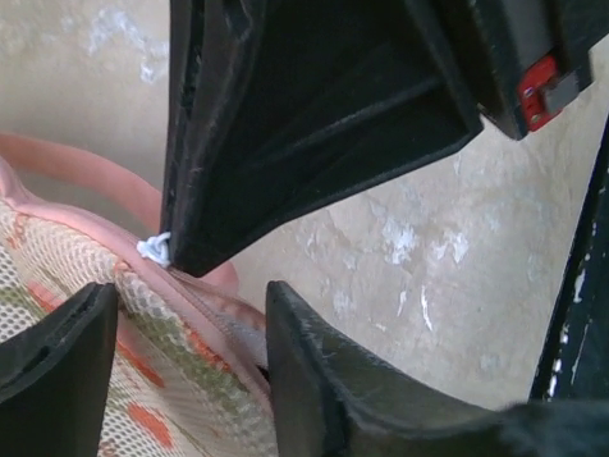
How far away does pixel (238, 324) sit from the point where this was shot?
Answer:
I'd say 5.4 inches.
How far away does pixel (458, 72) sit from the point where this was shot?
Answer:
I'd say 4.2 inches.
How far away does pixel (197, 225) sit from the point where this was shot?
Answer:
I'd say 5.0 inches.
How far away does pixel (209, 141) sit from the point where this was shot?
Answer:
I'd say 4.3 inches.
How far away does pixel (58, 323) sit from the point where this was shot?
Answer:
I'd say 4.1 inches.
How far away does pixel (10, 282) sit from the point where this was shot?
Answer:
I'd say 7.2 inches.
